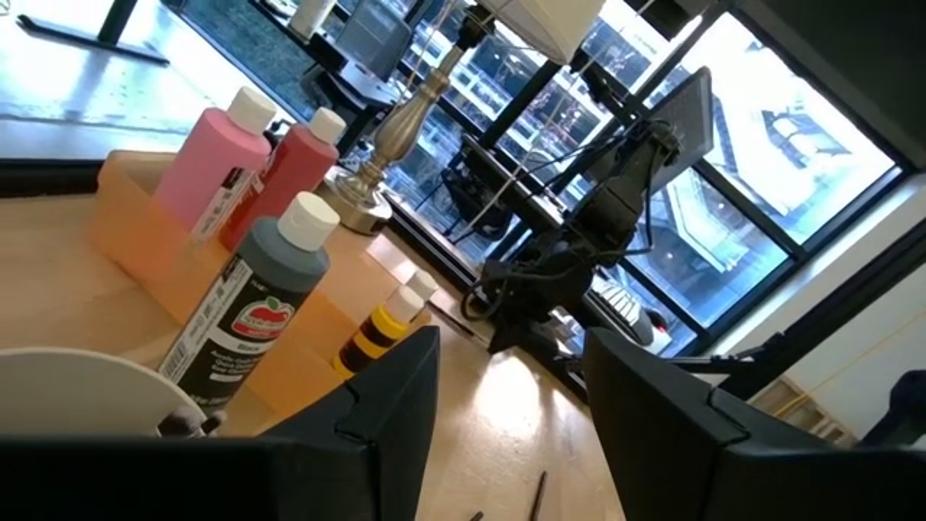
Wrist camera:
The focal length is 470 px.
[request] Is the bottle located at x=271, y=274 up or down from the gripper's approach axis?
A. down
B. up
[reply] A. down
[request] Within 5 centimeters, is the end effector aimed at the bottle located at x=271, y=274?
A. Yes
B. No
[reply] B. No
